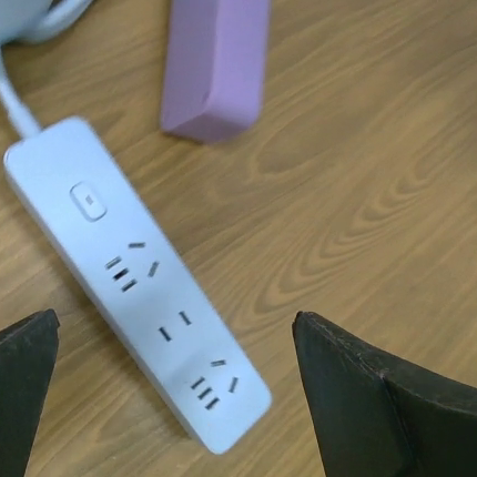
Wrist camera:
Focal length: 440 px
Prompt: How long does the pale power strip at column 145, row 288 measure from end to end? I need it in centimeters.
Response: It comes to about 17.2 cm.

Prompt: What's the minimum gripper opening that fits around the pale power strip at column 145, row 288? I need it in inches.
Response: About 1.8 in.

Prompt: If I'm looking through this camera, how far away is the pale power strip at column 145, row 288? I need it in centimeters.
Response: Around 20.3 cm.

